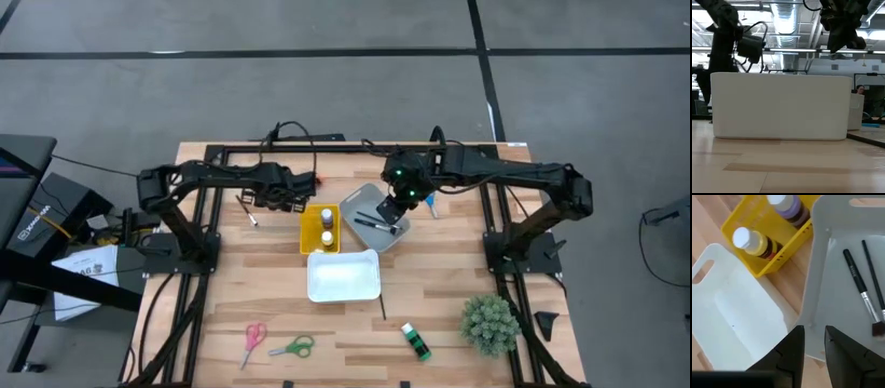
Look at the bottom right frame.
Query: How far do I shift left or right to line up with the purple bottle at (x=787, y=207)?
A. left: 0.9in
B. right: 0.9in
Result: A
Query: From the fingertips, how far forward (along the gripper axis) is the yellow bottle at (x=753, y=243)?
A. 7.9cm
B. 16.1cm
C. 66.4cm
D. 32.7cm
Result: B
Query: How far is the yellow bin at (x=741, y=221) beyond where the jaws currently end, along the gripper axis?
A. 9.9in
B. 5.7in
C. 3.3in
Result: A
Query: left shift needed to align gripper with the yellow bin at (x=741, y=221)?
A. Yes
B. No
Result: A
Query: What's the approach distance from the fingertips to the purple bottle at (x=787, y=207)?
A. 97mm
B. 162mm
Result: B
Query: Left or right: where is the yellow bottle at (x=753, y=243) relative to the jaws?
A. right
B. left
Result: B
